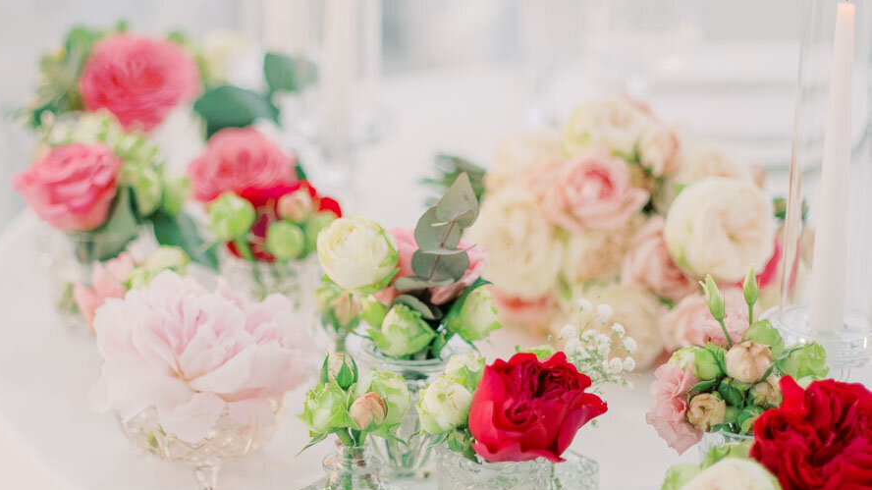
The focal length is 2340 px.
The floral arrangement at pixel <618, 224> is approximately 0.8 ft in width.
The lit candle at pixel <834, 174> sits 4.7 ft from the camera.
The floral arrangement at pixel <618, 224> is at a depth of 5.4 ft.
